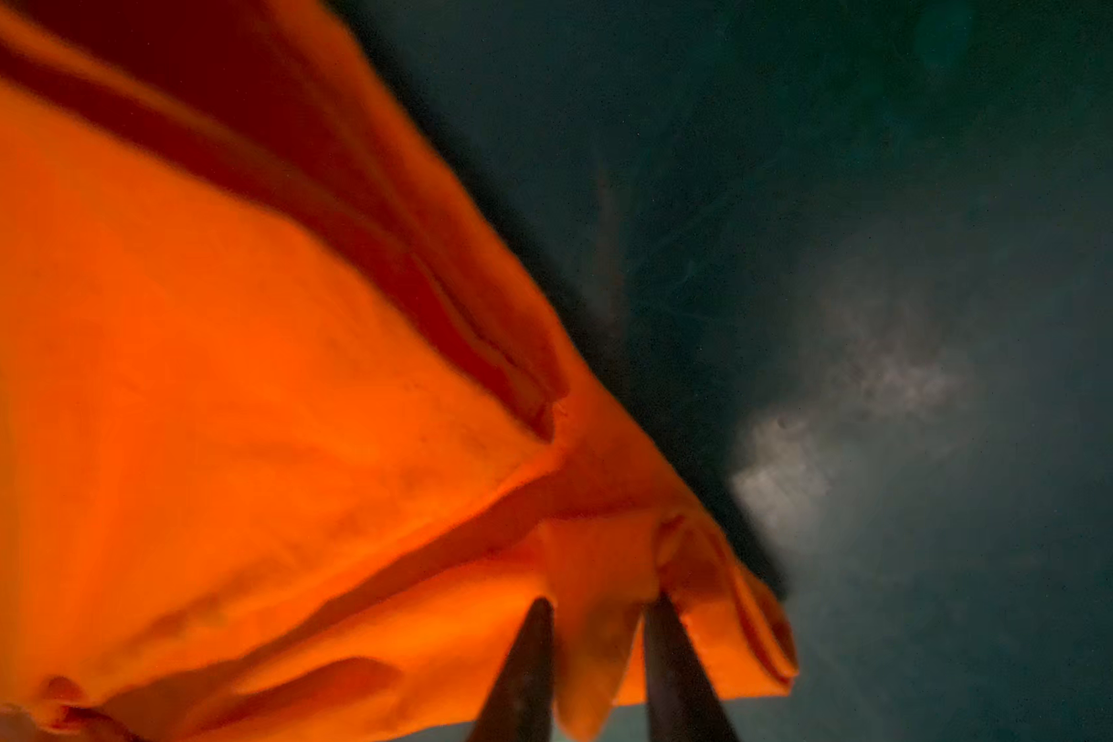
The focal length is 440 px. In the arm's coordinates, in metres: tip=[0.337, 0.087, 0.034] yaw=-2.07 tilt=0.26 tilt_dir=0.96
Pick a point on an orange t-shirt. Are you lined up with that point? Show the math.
Orange t-shirt: at (299, 447)
Where the gripper would land: (582, 629)
Offset right in the image ≈ -0.071 m
Offset up in the image ≈ 0.026 m
Image right, in the arm's axes = (cos(yaw), sin(yaw)) = (cos(-2.07), sin(-2.07)) = (-0.479, -0.878)
Image up, in the arm's axes = (-sin(yaw), cos(yaw)) = (0.878, -0.479)
Move = offset right × image right + offset up × image up = -0.071 × (-0.479, -0.878) + 0.026 × (0.878, -0.479) = (0.057, 0.050) m
New position = tip + move = (0.337, 0.087) + (0.057, 0.050) = (0.394, 0.137) m
Distance to move = √(0.057² + 0.050²) = 0.076 m
Lined up (within 0.02 m)? 0.076 ≥ 0.02, so no
